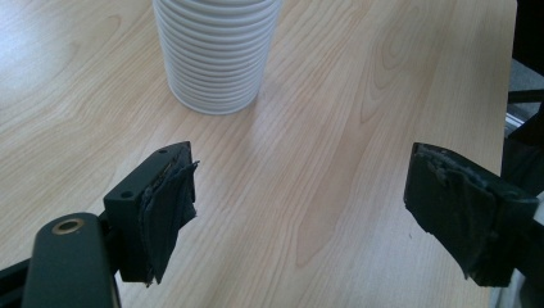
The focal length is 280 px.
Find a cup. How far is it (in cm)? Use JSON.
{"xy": [216, 32], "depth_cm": 14.3}
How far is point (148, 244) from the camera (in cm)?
5.8
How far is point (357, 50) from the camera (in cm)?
27.2
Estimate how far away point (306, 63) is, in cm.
25.1
